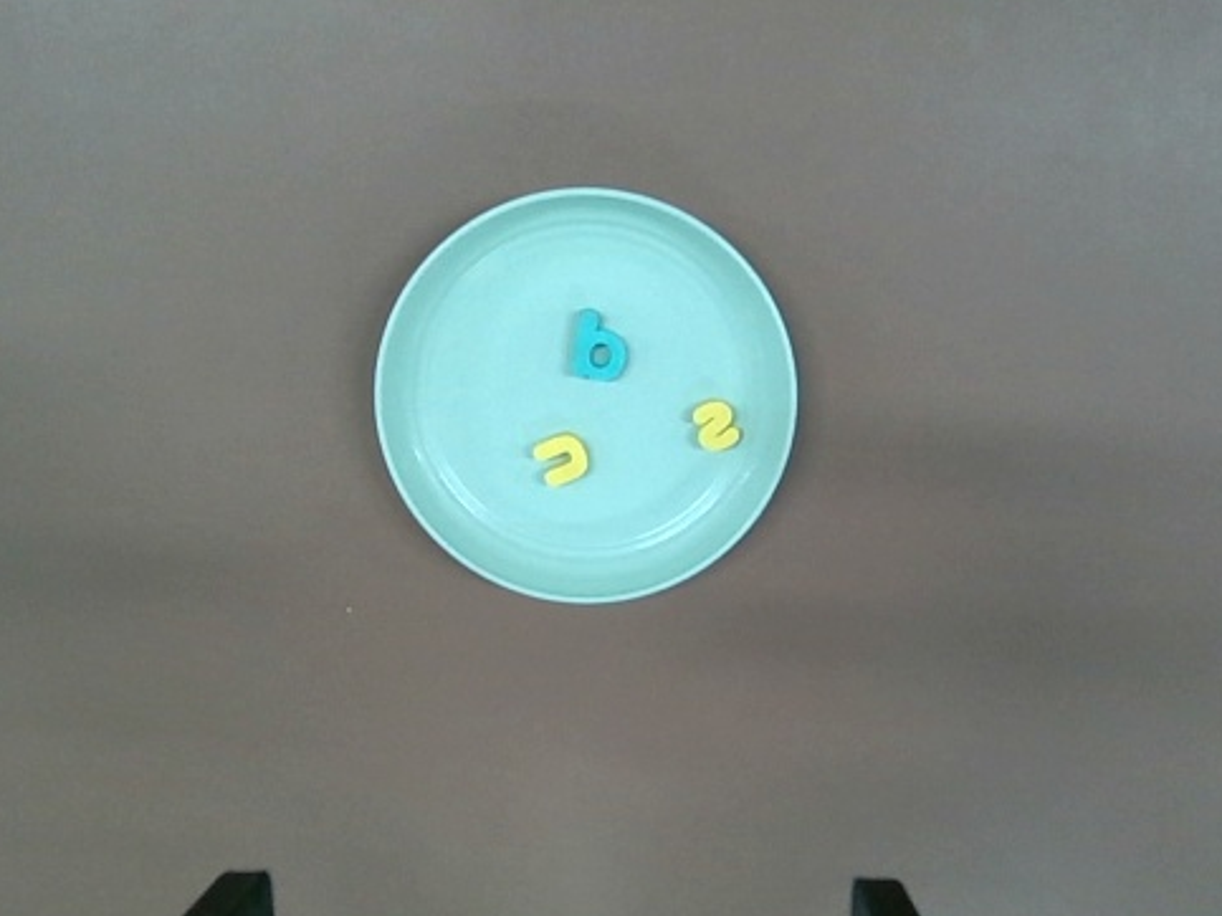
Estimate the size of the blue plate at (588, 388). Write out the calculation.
Physical span ≈ 19.8 cm
Edge pixels: (375, 394), (795, 394)
Apparent span = 795 - 375 = 420 px
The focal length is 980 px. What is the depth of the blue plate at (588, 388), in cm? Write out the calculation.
Distance from the camera = focal length · physical span / apparent span = 980 · 19.8 / 420 = 46.2 cm
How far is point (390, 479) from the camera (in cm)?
49.9
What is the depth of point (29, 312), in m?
0.464
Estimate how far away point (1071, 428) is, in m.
0.499
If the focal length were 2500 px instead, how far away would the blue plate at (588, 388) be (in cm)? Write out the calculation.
Distance from the camera = focal length · physical span / apparent span = 2500 · 19.8 / 420 = 117.9 cm
